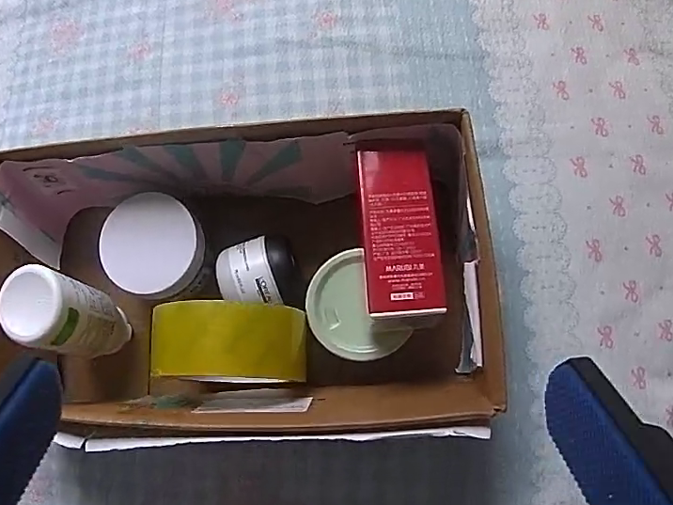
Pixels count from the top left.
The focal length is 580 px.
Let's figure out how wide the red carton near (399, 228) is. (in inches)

approx. 1.7 inches

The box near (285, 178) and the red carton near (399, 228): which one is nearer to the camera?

the red carton

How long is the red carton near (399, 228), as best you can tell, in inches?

approx. 4.1 inches

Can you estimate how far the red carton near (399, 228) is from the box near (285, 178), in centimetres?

approx. 9.7 centimetres

